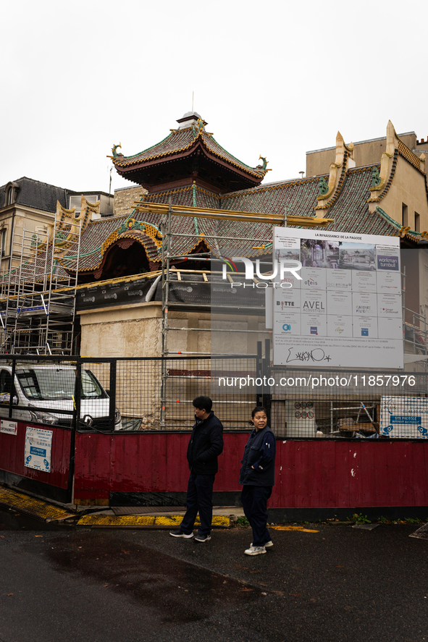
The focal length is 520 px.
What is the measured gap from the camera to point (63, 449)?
26.8ft

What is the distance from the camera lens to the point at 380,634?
4.12 m

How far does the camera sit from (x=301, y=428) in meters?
7.87

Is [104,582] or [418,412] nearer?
[104,582]

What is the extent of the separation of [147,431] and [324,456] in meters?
2.66

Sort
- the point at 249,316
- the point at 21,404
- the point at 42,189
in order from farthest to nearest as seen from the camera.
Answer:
the point at 42,189 > the point at 249,316 > the point at 21,404

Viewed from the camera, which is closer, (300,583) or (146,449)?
(300,583)

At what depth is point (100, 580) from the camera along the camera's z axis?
5082mm

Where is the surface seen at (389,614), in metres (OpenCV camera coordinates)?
(1.50, 2.50, 4.47)

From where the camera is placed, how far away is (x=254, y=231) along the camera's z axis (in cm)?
2245

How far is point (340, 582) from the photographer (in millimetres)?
5176

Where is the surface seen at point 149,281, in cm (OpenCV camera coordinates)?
(-185, -114, 1500)

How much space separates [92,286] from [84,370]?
8897mm

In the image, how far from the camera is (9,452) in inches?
369

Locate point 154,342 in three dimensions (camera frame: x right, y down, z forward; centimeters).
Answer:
(-170, 62, 1499)

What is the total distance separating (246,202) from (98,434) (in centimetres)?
1923

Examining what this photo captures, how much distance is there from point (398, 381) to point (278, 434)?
218 centimetres

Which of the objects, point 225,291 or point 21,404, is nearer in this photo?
point 21,404

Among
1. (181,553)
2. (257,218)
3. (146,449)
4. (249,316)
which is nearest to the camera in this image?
(181,553)

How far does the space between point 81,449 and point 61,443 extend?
468mm

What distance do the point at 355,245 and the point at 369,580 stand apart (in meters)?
5.96

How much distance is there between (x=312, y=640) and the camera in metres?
3.96

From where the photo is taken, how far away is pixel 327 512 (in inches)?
298
